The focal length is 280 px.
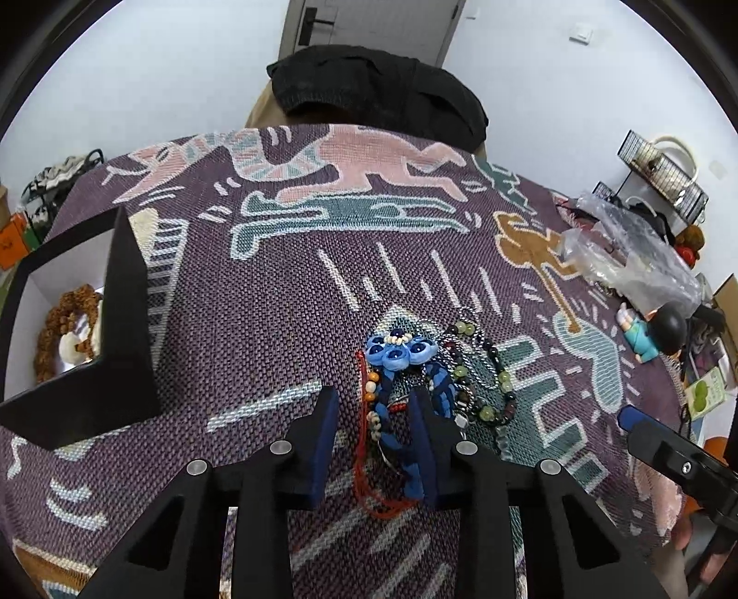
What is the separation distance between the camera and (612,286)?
0.871 ft

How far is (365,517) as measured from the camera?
0.111 meters

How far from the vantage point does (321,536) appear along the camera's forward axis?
0.101 metres

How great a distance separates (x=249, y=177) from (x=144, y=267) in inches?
6.19

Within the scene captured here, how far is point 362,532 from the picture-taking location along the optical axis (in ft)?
0.347

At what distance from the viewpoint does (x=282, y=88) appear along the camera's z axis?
0.358 meters

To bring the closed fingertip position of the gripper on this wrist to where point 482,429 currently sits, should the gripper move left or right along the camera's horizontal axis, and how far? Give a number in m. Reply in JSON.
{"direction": "right", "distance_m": 0.065}

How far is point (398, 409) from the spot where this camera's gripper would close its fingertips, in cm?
2.5

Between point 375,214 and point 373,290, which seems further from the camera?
point 375,214

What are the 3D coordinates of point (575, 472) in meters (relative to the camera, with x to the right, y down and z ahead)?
(0.144, 0.108, 0.140)

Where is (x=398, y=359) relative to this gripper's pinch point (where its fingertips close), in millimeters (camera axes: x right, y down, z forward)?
(13, -16, 6)

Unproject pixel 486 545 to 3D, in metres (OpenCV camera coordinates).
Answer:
(0.023, 0.046, 0.041)

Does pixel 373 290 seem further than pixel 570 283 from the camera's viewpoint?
No

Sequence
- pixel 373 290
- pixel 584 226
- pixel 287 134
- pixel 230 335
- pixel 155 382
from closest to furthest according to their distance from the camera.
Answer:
pixel 155 382
pixel 230 335
pixel 373 290
pixel 287 134
pixel 584 226

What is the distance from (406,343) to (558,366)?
0.146 meters

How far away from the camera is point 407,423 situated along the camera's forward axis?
145 millimetres

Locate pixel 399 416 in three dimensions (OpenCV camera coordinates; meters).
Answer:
(0.015, 0.051, 0.146)

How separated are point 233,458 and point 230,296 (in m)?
0.100

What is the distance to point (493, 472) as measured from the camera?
0.204ft

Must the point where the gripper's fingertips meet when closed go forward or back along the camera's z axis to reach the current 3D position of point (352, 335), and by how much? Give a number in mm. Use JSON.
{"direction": "forward", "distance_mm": 39}

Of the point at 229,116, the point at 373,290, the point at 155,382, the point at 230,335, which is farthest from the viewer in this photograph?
the point at 229,116

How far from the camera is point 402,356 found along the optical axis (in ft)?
0.451

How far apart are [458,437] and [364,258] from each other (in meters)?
0.159

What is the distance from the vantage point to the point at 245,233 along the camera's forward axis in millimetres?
202

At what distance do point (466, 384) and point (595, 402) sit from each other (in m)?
0.141

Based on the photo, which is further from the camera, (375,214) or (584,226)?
(584,226)
